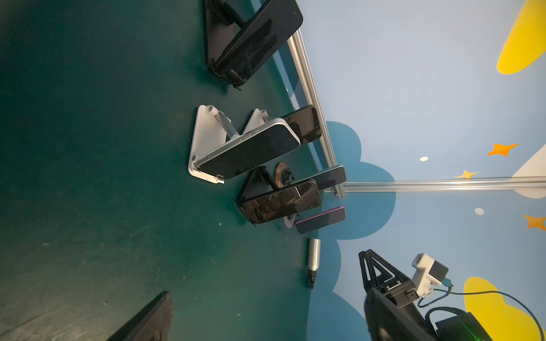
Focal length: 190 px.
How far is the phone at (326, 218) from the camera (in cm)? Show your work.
Physical size ≈ 14.7 cm
Endpoints: (296, 228), (345, 212)
Size in the image = √((345 - 296)² + (228 - 212)²) = 52 px
Depth = focal length · physical size / size in the image = 190 · 14.7 / 52 = 53.7 cm
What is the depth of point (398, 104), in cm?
59.0
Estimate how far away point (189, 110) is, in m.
0.290
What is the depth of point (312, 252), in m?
0.754
